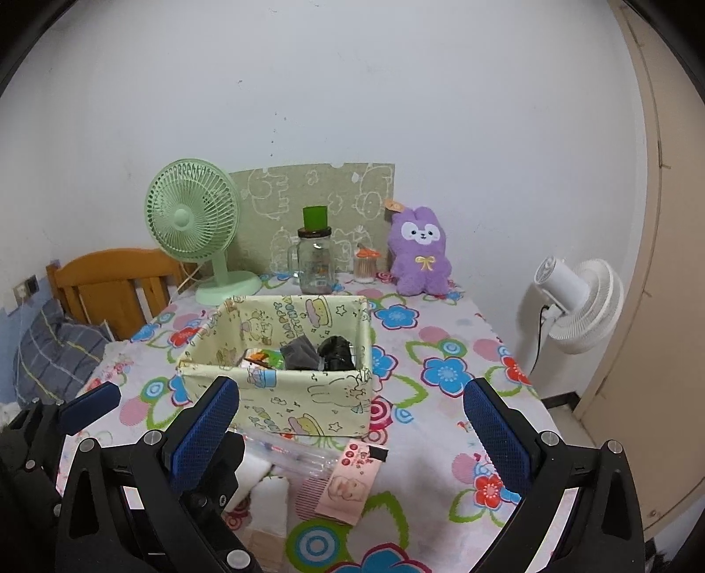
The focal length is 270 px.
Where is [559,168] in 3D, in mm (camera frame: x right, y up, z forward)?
(629, 401, 559)

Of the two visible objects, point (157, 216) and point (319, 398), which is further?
point (157, 216)

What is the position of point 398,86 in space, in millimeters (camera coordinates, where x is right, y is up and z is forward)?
(118, 524, 497)

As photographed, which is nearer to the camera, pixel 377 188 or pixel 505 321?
pixel 377 188

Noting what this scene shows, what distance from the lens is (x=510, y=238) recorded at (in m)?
0.666

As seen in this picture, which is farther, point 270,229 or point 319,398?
point 270,229

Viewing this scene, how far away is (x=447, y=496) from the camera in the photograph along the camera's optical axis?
19.5 centimetres

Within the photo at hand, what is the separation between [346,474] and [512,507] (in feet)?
0.557

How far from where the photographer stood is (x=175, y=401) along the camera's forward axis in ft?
0.978

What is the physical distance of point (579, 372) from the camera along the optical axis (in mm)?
914

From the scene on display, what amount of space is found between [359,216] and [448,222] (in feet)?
0.765

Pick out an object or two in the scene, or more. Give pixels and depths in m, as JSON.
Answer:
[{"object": "pink baby-print packet", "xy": [353, 481], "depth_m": 0.211}, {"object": "pale yellow fabric basket", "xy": [309, 397], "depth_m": 0.236}, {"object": "purple plush rabbit", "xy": [419, 251], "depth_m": 0.563}]

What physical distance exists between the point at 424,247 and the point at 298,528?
0.544 m

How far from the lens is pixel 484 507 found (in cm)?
17.6

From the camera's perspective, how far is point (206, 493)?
6.8 cm

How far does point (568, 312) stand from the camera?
0.563 m

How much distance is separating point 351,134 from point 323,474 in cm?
66.1

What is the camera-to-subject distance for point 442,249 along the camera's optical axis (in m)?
0.579
